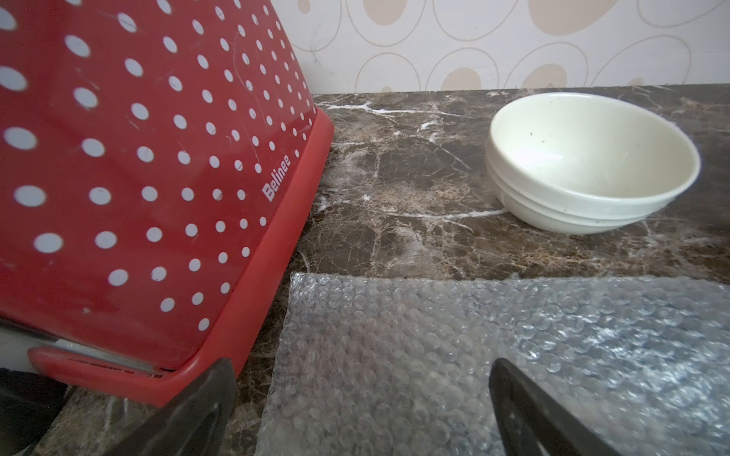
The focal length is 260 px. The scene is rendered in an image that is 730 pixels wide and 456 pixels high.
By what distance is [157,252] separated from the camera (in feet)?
0.375

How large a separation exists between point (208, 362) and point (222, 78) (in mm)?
149

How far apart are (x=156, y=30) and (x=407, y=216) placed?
19.0cm

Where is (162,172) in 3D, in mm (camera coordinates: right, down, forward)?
(-90, -24, 116)

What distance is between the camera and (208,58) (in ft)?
0.457

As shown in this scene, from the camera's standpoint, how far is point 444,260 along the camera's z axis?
0.653 ft

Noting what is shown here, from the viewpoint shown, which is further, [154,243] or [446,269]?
[446,269]

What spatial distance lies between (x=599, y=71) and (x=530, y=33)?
0.110 metres

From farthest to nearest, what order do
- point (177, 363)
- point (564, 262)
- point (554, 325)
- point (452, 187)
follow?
point (452, 187) > point (564, 262) > point (554, 325) > point (177, 363)

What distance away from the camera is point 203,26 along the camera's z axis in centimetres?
13.8

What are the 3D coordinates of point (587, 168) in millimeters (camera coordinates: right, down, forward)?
(184, -45, 207)

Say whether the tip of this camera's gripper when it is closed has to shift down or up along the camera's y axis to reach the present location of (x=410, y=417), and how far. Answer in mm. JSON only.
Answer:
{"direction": "down", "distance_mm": 49}

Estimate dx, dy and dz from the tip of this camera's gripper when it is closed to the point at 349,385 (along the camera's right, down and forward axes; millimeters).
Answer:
(-7, 40, 61)

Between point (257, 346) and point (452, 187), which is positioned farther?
point (452, 187)

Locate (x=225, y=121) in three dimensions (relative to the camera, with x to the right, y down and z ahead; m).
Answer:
(-0.079, -0.058, 0.148)

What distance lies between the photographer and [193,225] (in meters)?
0.129

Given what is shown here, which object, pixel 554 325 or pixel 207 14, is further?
pixel 554 325

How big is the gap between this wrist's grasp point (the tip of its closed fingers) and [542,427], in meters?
0.056

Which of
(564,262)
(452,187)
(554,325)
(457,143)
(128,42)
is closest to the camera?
(128,42)

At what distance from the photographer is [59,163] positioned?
0.286 ft

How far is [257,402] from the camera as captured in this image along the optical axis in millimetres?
156

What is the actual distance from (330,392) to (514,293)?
0.137m

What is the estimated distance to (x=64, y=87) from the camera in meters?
0.087

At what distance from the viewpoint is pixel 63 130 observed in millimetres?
88

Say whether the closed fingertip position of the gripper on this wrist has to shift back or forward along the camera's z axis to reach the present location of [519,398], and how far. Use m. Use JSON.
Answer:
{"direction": "back", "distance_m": 0.017}

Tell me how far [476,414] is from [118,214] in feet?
0.634

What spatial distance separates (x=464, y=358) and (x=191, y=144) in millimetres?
190
